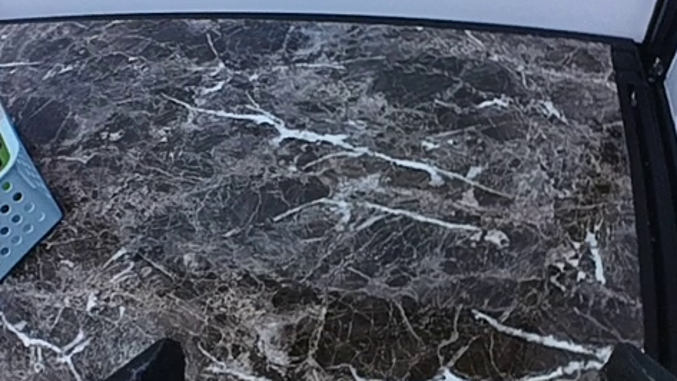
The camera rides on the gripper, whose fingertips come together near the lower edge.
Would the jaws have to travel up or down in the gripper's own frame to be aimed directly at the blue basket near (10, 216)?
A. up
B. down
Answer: B. down
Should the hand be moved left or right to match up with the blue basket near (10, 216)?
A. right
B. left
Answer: B. left
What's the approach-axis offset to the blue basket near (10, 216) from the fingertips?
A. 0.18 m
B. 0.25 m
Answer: A. 0.18 m
